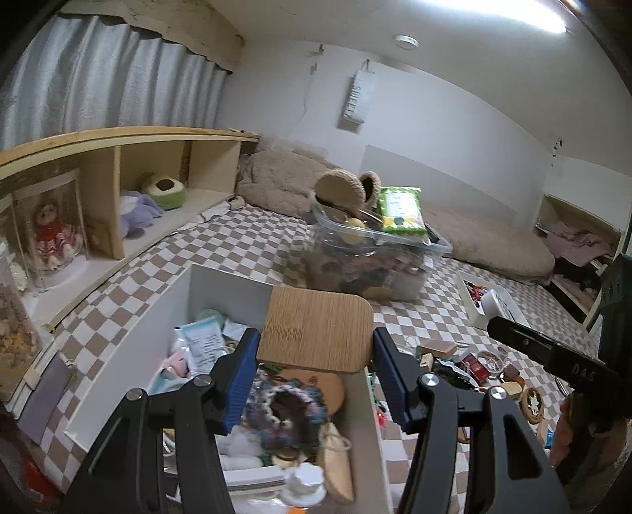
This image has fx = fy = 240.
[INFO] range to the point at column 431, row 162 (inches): 47
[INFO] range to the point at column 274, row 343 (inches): 4
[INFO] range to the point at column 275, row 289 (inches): 5
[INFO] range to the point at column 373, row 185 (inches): 21
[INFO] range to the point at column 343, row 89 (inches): 41
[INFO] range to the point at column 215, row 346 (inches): 12
